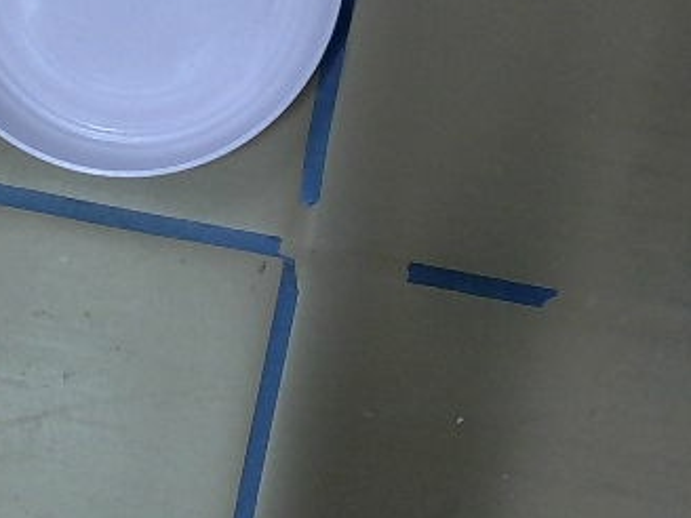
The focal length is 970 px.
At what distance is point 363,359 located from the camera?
49.1cm

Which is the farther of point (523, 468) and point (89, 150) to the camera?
point (523, 468)

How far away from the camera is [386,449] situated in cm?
49.7

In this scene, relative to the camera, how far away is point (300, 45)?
0.455 metres

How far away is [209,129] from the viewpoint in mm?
461

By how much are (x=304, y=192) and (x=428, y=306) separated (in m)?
0.084

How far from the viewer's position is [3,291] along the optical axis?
47.9 centimetres

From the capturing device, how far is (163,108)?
0.463 meters

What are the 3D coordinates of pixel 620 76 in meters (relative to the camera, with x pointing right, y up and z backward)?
(0.133, 0.088, -0.482)

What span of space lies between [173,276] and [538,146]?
19.1cm

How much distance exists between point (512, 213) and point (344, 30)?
12.2 centimetres

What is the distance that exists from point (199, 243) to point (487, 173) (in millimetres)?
146

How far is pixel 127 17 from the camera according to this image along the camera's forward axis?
461 millimetres

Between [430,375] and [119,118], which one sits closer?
[119,118]

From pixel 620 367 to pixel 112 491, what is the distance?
0.869 feet

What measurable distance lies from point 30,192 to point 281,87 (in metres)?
0.135

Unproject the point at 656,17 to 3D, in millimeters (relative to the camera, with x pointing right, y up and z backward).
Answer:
(149, 116, -480)

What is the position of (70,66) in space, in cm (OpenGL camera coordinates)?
(-13.2, 9.3, -46.1)

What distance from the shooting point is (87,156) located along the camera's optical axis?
45.5 centimetres

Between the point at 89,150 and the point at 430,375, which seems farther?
the point at 430,375

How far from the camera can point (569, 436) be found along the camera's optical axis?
50.1cm
